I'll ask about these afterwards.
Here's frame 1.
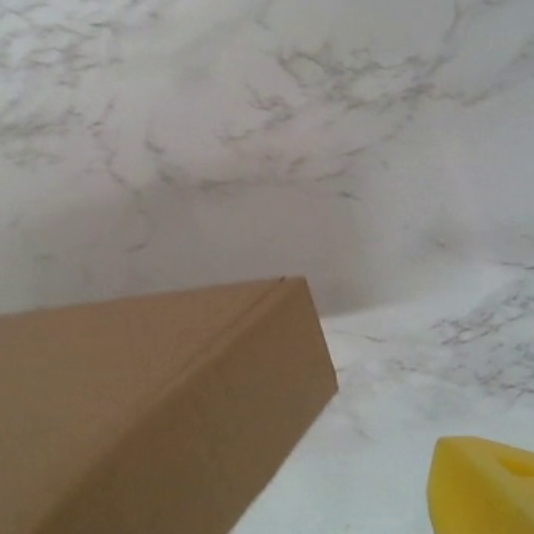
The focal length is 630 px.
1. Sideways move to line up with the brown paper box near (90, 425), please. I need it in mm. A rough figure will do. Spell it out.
Left thirty-two millimetres.
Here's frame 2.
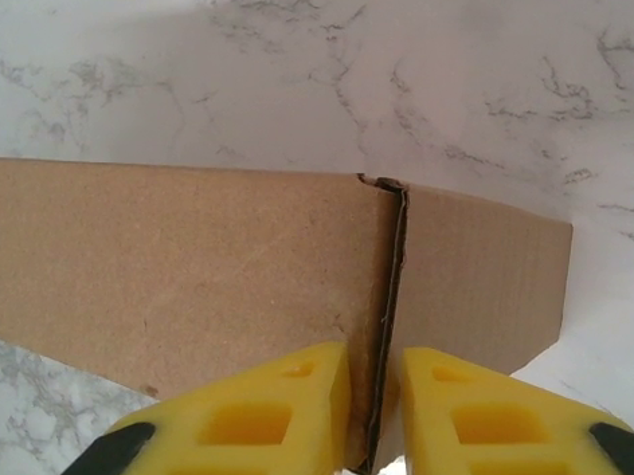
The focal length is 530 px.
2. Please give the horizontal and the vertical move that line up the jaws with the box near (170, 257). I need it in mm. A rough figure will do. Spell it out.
Left forty-six millimetres / up four millimetres.
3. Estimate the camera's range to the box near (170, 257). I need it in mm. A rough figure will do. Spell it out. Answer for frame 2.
One hundred seventeen millimetres.
